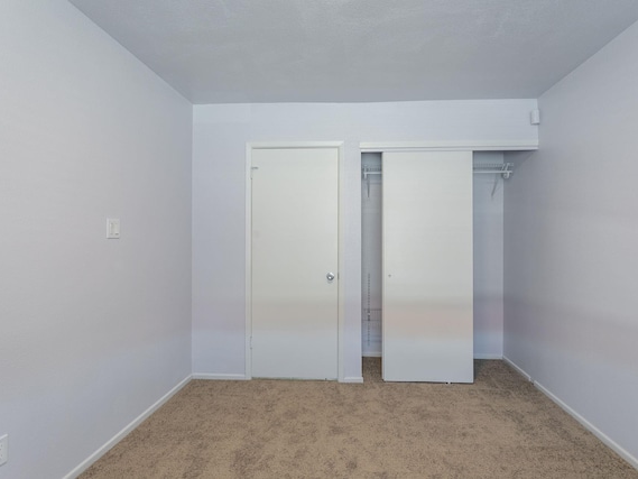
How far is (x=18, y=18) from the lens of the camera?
1418 millimetres

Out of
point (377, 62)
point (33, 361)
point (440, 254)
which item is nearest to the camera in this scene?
point (33, 361)

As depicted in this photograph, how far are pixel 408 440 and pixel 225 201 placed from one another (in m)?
2.33

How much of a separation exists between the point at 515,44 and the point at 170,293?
300cm

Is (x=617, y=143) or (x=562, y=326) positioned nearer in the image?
(x=617, y=143)

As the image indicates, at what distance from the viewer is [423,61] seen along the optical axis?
2.08m

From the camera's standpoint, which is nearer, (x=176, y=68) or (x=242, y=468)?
(x=242, y=468)

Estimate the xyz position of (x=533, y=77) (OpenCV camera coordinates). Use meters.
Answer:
(1.62, -1.22, 2.26)

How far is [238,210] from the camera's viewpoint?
112 inches

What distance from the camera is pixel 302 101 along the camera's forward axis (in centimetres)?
277

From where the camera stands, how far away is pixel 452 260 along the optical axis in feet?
8.73

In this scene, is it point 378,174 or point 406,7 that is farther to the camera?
point 378,174

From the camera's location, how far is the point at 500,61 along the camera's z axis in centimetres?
206

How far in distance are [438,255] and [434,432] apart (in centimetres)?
135

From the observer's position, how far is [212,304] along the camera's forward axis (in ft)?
9.42

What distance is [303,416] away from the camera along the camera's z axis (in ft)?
7.27

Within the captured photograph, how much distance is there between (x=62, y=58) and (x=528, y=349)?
3.85 metres

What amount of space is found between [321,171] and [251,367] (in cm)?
189

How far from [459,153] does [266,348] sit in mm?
2452

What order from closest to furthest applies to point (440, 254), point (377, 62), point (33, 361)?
point (33, 361)
point (377, 62)
point (440, 254)

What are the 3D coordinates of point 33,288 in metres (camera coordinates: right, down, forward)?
(-1.31, 0.23, 1.50)

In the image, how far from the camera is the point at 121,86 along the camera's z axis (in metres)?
2.03

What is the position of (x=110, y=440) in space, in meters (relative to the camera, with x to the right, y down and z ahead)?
(-1.25, 1.21, 1.94)
